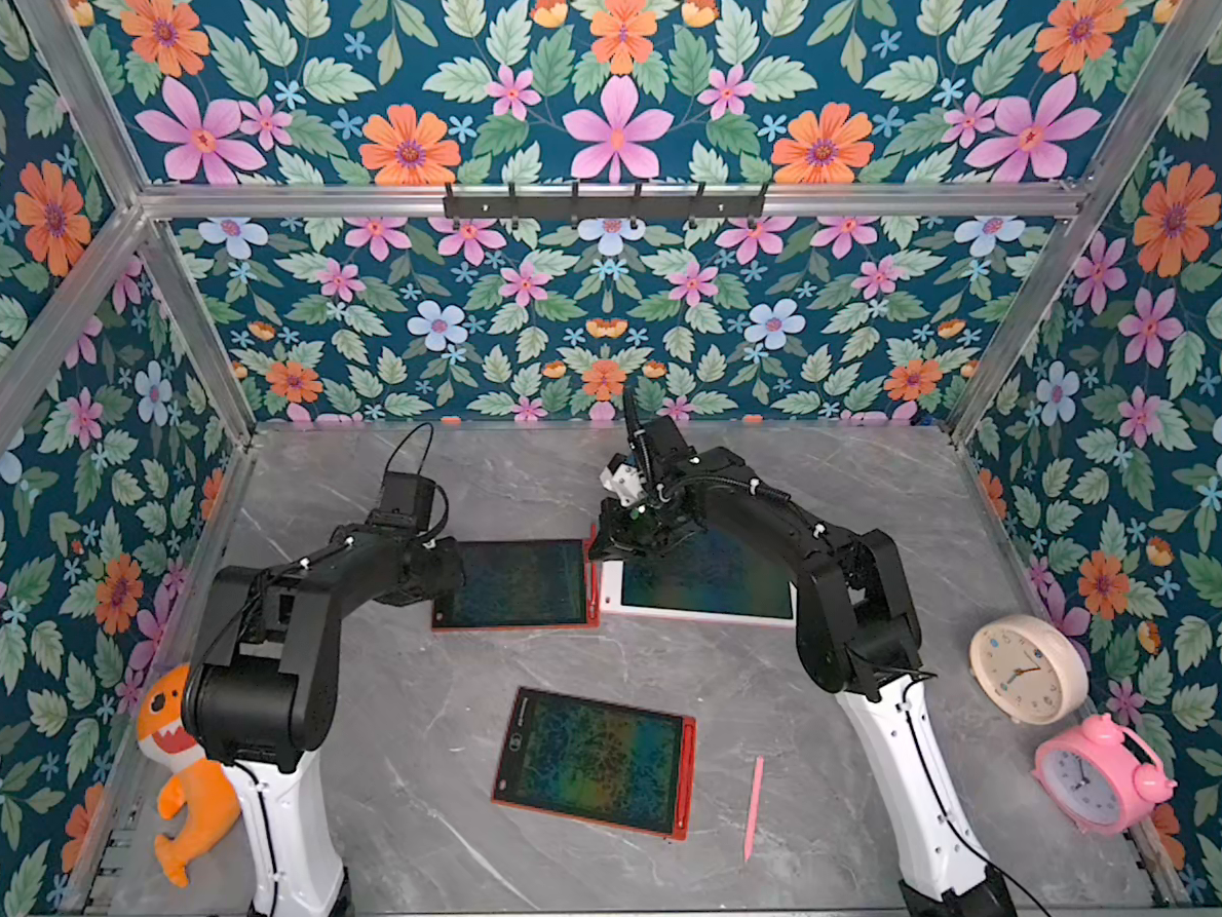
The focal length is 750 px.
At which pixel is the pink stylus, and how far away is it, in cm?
(753, 813), 84.5 cm
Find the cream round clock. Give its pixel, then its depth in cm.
(1030, 670), 87.1 cm
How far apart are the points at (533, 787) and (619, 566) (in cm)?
32.3
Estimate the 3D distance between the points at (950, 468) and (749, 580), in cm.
40.5
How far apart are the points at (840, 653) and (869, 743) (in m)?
0.104
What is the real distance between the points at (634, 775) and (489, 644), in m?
0.248
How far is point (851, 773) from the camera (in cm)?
88.0
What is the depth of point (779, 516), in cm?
72.6
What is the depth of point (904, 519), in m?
1.126
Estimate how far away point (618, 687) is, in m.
0.949
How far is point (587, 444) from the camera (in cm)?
120.5
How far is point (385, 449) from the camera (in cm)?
120.5
